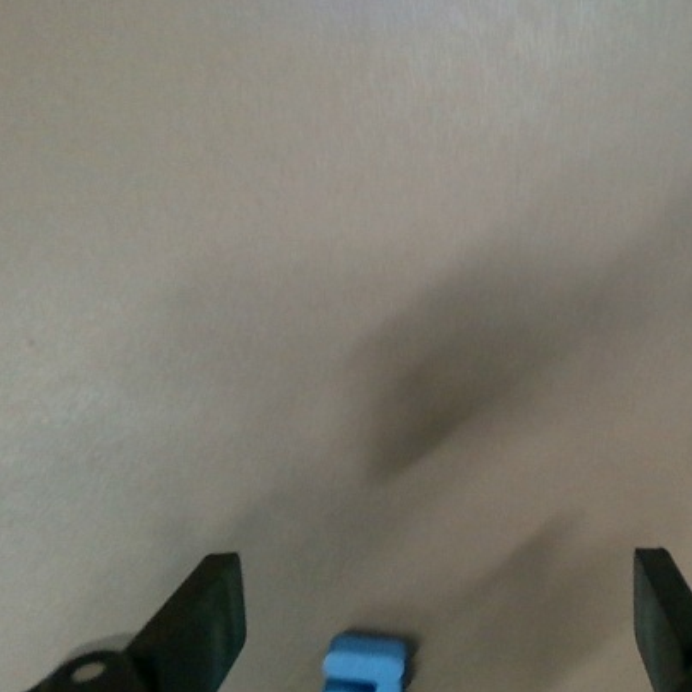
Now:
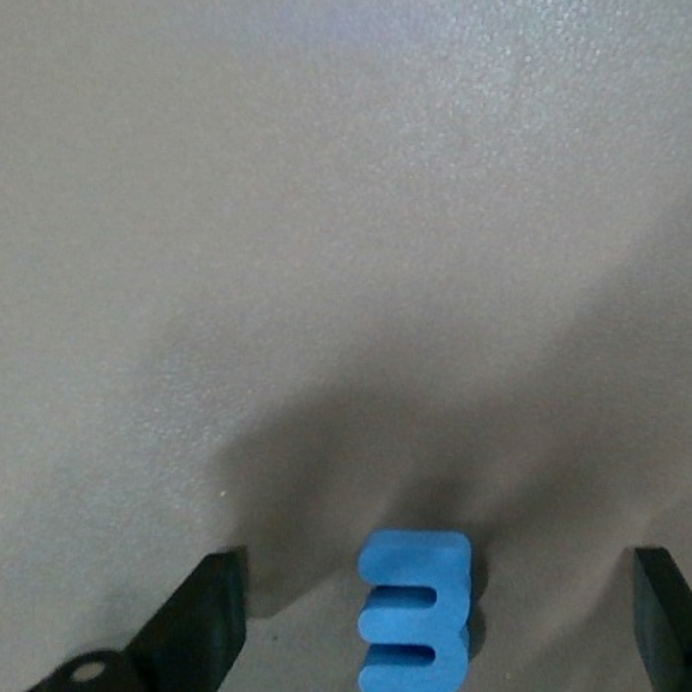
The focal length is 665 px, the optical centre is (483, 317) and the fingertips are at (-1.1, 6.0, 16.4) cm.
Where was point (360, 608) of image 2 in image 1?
out of view
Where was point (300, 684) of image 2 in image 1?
out of view
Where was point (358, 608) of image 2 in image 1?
[319, 691]
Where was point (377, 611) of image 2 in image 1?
out of view
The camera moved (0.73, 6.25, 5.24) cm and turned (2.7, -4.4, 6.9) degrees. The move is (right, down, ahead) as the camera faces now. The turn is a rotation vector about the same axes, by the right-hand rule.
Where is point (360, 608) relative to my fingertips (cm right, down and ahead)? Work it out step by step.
Match in image 1: out of view, so can't triangulate
Depth by eye ≈ 14.9 cm
Right of the camera = (x - centre x) * depth / focal length = (360 - 483) * 14.9 / 665 = -2.8 cm
Down from the camera = (y - centre y) * depth / focal length = (608 - 317) * 14.9 / 665 = 6.5 cm
From the fingertips = (right, down, depth) - fingertips = (-2.8, 6.5, 14.9) - (-1.1, 6.0, 16.4) = (-1.7, 0.5, -1.5) cm
Between the fingers? yes
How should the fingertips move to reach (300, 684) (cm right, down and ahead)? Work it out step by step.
Match in image 1: out of view, so can't triangulate
Depth by eye ≈ 15.2 cm
Right of the camera = (x - centre x) * depth / focal length = (300 - 483) * 15.2 / 665 = -4.2 cm
Down from the camera = (y - centre y) * depth / focal length = (684 - 317) * 15.2 / 665 = 8.4 cm
From the fingertips = (right, down, depth) - fingertips = (-4.2, 8.4, 15.2) - (-1.1, 6.0, 16.4) = (-3.1, 2.4, -1.2) cm
Between the fingers? no
